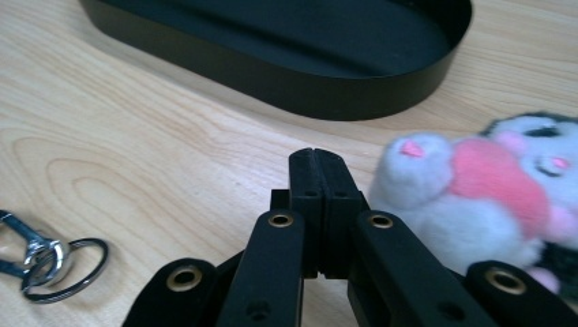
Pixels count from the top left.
Input: What's the depth of pixel (267, 56) in this frame? Roughly is fine.
Output: 0.20 meters
Input: Depth of pixel (156, 158) from the viewer? Roughly is fine.
Output: 0.15 meters
Input: Depth of pixel (356, 81) from the viewer? Roughly is fine.
Output: 0.14 meters
Input: What's the distance from my viewpoint to pixel (341, 67)? Roughly is fine.
Output: 0.19 meters
Input: please estimate depth for pixel (85, 188)
Roughly is fine.
Output: 0.14 meters
Input: Which is at less depth: pixel (71, 248) or pixel (327, 34)?
Output: pixel (71, 248)
Input: Kindly provide the distance between pixel (267, 56) and pixel (341, 67). Roughly is fine.
Output: 0.05 meters
Input: Estimate the true distance between pixel (356, 81) and pixel (327, 34). Roughly is fine.
Output: 0.09 meters
